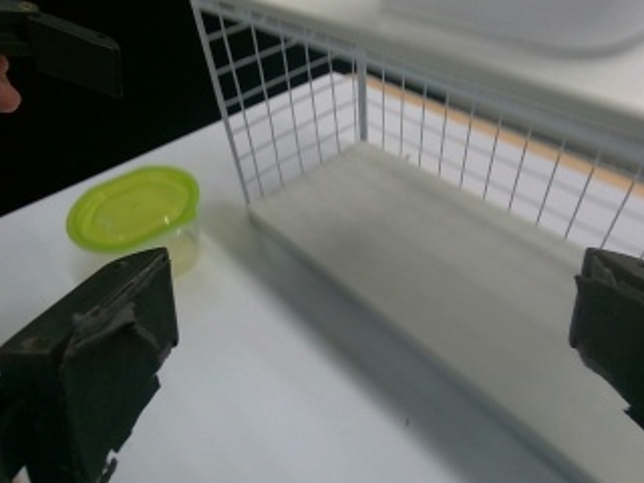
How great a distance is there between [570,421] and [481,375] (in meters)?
0.052

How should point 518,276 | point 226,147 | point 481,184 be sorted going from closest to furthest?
1. point 518,276
2. point 481,184
3. point 226,147

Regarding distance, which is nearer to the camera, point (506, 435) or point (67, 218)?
point (506, 435)

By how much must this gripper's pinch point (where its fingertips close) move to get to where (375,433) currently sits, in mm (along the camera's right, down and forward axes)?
(20, 111, 153)

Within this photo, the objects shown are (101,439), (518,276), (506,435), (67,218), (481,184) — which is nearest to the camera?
(101,439)

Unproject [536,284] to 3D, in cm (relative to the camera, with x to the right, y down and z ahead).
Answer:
(15.5, 3.1, 31.1)

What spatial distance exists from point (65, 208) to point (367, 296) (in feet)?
1.129

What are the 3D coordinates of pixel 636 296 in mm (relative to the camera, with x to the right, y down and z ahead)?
(54, 9, 73)

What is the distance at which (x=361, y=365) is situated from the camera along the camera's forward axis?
0.980ft

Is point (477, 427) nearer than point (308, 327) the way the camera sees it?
Yes

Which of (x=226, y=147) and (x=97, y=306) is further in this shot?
(x=226, y=147)

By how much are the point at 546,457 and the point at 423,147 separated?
12.67 inches

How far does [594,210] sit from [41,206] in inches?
21.62

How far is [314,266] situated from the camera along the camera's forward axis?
0.354m

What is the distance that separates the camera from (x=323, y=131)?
1.686 feet

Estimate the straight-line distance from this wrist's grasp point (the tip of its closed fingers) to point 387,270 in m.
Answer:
0.227

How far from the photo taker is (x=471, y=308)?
302 mm

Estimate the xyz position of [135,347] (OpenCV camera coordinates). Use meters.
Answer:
(-0.032, 0.018, 0.076)

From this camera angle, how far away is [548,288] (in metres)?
0.307

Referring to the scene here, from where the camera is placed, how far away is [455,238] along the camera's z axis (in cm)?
35.3

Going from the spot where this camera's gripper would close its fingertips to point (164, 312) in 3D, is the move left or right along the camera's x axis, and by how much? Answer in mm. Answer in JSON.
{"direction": "left", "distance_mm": 43}

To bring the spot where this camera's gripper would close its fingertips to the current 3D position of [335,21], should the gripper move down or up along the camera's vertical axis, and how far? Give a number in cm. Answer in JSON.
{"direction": "up", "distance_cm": 10.8}

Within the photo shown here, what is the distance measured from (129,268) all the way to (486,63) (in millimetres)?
135

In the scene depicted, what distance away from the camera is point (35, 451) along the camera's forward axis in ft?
0.204

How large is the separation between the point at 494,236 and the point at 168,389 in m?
0.270

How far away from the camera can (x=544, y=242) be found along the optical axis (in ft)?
1.112

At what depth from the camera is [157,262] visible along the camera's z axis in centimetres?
8.5
